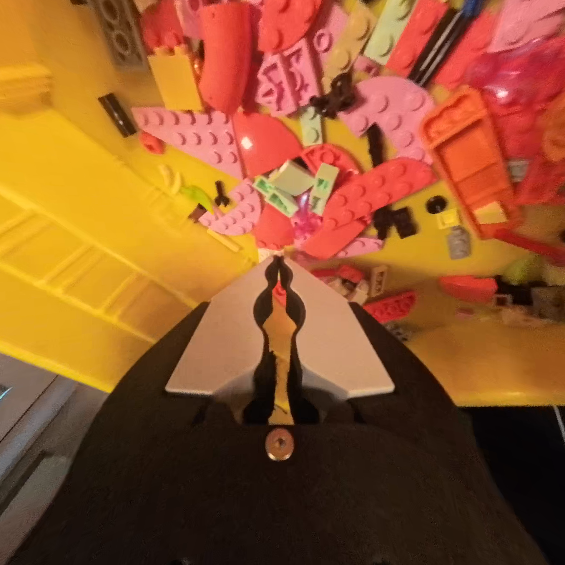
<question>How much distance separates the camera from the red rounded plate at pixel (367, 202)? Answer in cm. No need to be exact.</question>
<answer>10</answer>
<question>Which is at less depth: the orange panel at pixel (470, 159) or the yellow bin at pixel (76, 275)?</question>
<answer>orange panel</answer>
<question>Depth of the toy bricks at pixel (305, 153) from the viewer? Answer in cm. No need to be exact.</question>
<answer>10</answer>
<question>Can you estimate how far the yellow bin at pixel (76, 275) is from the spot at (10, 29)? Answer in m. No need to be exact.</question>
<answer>0.09</answer>
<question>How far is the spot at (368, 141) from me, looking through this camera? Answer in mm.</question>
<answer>93</answer>
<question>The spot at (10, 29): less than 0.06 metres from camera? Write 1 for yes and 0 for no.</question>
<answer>0</answer>
